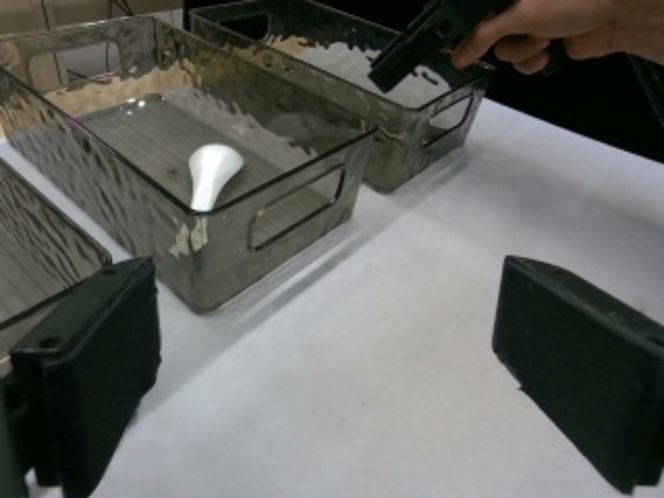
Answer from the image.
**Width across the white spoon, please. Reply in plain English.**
It measures about 1.3 inches.

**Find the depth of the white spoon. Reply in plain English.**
About 13.2 inches from the camera.

